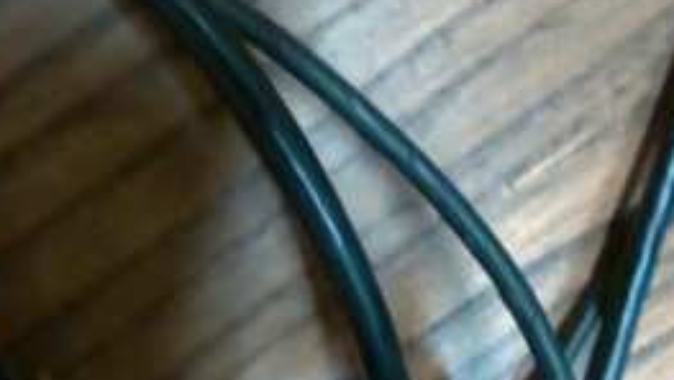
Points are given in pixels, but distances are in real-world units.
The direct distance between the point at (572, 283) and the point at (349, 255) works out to four centimetres.
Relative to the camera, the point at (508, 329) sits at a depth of eleven centimetres.
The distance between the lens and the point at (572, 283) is twelve centimetres.
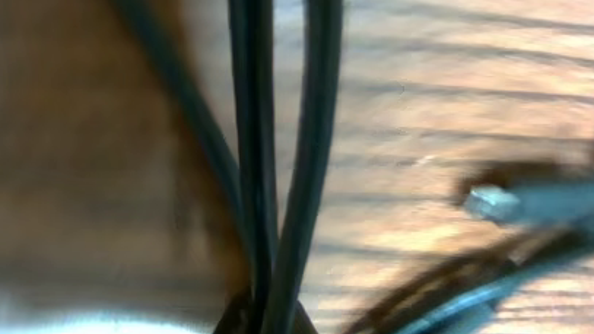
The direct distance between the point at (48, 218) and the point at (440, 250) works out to eight centimetres.
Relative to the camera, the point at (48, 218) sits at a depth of eight centimetres.
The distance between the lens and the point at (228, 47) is eight centimetres.
